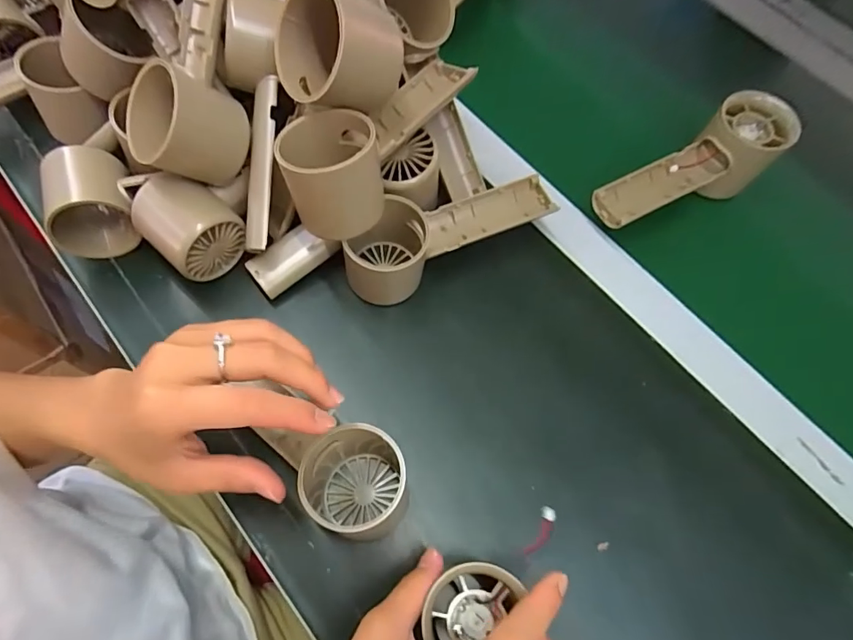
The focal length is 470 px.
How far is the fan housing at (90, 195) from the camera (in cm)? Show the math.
Endpoints: (89, 146), (89, 260)
Real size ≈ 8.2 cm
Apparent size = 260 - 146 = 114 px
Depth = focal length · real size / apparent size = 470 · 8.2 / 114 = 33.8 cm
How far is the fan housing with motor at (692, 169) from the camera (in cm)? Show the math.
Endpoints: (611, 229), (788, 105)
Real size ≈ 16.6 cm
Apparent size = √((788 - 611)² + (229 - 105)²) = 216 px
Depth = focal length · real size / apparent size = 470 · 16.6 / 216 = 36.1 cm
